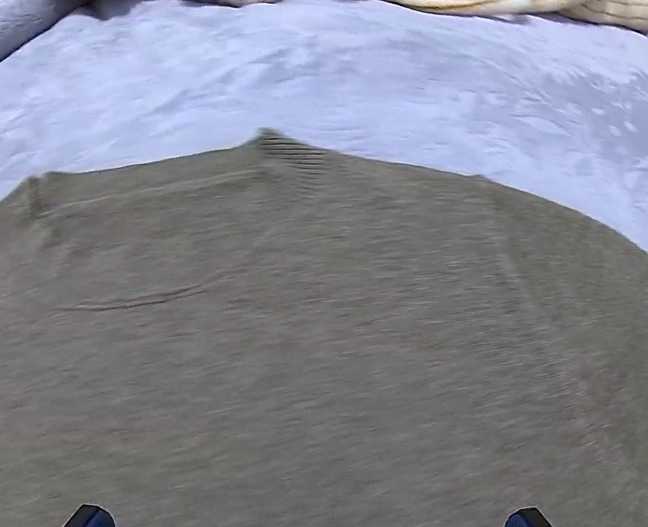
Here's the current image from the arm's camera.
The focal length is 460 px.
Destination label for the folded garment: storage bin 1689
Check the photo: how much farther is pixel (452, 204) than pixel (382, 478)?
=> 0.070 meters.
Distance from the lavender bedspread at (378, 81) to the taupe knit sweater at (273, 375)?
=> 0.192 meters.
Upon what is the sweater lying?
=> On a plush bedspread
How do the lavender bedspread at (378, 81) and the taupe knit sweater at (273, 375) compare, which is closer to the camera?
=> The taupe knit sweater.
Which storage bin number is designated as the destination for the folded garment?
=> The designated storage bin number is 1689.
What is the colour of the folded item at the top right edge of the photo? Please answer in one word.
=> Yellow
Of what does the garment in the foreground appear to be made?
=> Knitted fabric
Now find how far pixel (543, 245) is from pixel (452, 204).
=> 0.045 meters.
